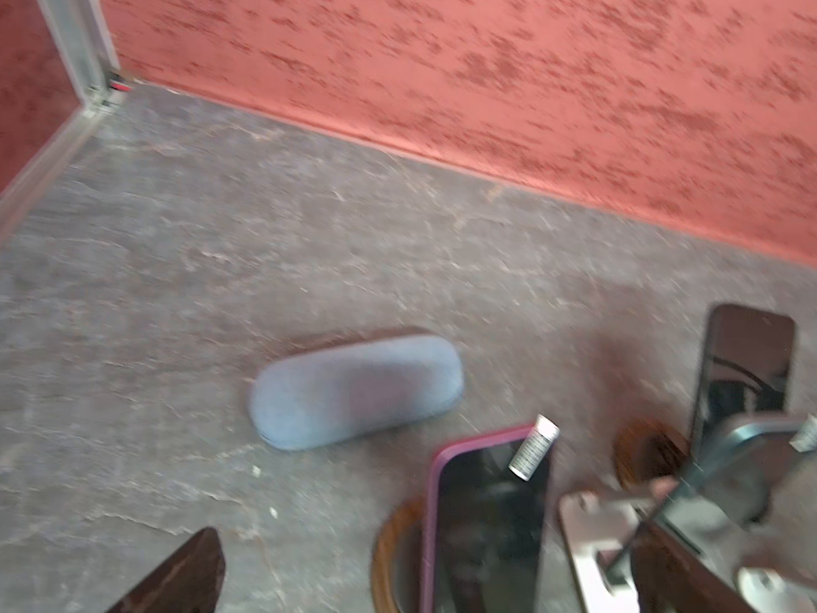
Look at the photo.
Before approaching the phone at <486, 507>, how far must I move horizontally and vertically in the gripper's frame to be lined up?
right by 31 millimetres, then down by 84 millimetres
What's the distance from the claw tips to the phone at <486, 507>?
121 millimetres
